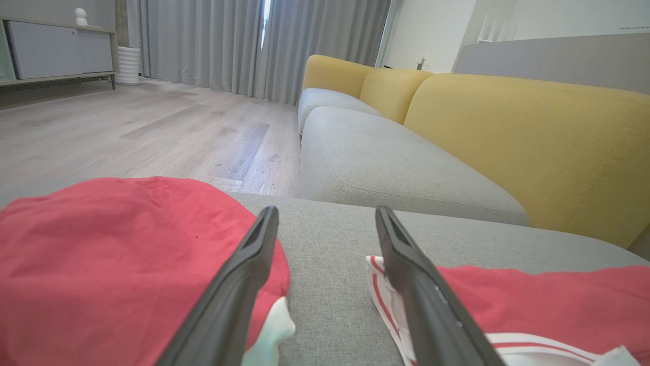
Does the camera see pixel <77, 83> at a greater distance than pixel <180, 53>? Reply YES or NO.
NO
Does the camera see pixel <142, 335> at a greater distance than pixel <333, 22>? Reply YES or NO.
NO
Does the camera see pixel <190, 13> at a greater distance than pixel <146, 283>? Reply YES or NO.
YES
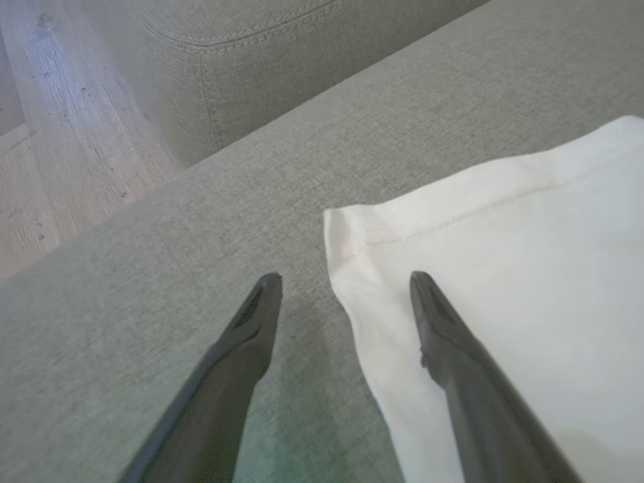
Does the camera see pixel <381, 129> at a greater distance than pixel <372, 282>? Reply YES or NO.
YES
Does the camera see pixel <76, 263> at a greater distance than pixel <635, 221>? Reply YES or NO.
YES
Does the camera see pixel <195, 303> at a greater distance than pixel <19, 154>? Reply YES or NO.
NO
